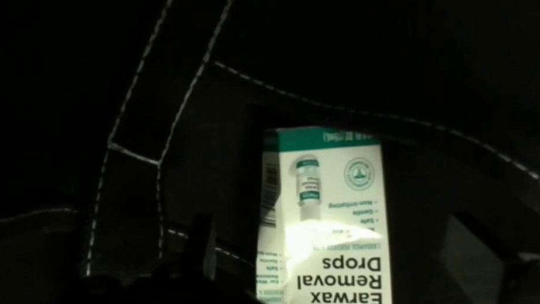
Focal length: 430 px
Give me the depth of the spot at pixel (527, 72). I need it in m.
I'd estimate 0.179 metres.

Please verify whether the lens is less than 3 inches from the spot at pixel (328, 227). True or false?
False

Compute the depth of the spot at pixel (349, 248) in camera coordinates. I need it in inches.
7.5 inches.

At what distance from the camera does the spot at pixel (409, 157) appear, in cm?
It's roughly 19.6 centimetres from the lens.

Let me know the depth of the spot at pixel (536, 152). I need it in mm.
About 166 millimetres.

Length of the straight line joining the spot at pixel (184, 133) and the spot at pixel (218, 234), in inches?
Just about 2.0 inches.

